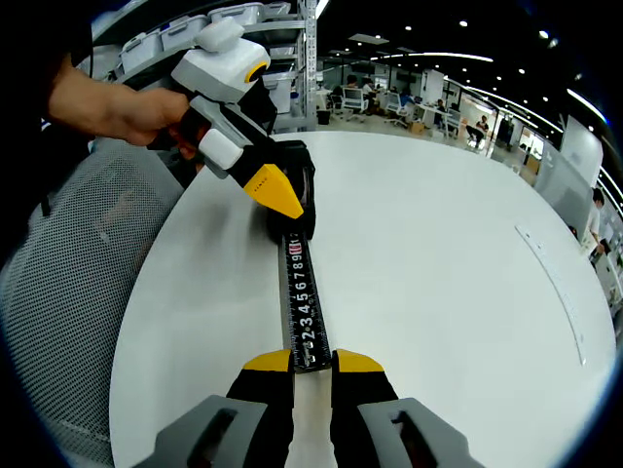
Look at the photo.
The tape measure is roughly 22 mm across.
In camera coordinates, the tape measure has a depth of 117 mm.
